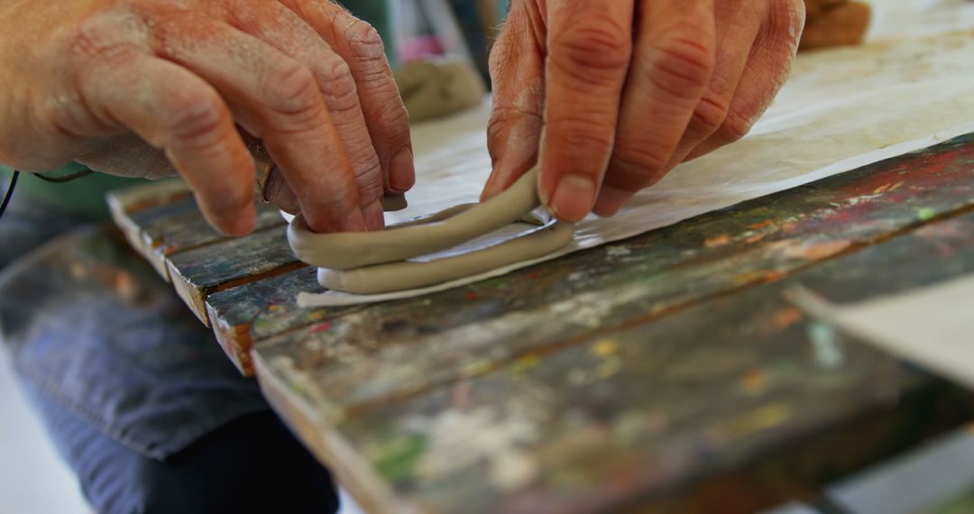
Query: Can u tell how long the clay ring @ (427,240) is
Use inches.
Result: Probably 3.1 inches.
Query: Please tell me the depth of the clay ring @ (427,240) as seen from the camera. Use inches.
Result: Maybe 13.0 inches.
